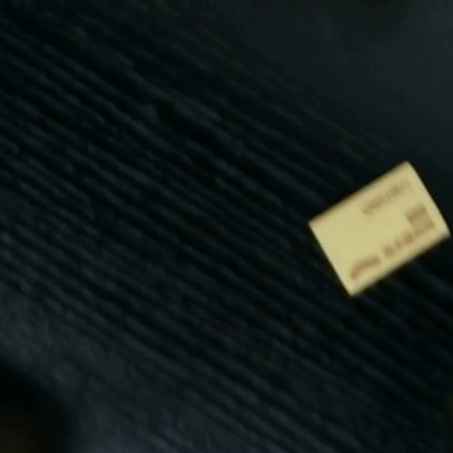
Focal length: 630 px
Not the length, the width: how wide is the eraser @ <379, 226>? A rough figure will do.
Maybe 4 centimetres.

